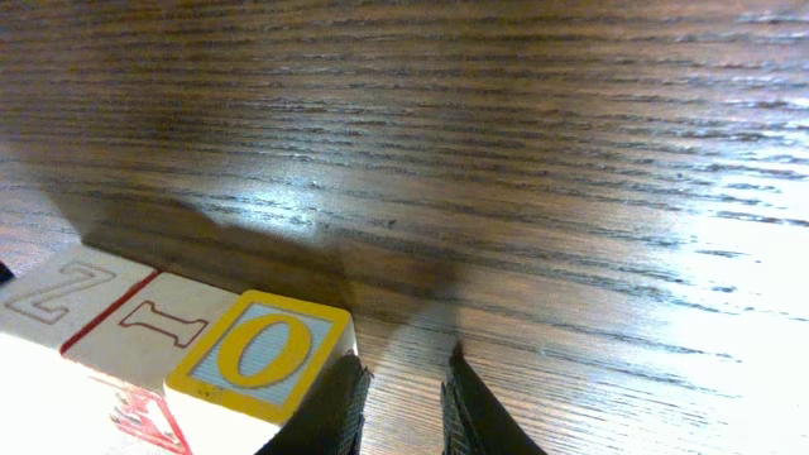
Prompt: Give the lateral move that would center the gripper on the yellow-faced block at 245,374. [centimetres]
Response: That's 3.0 cm left.

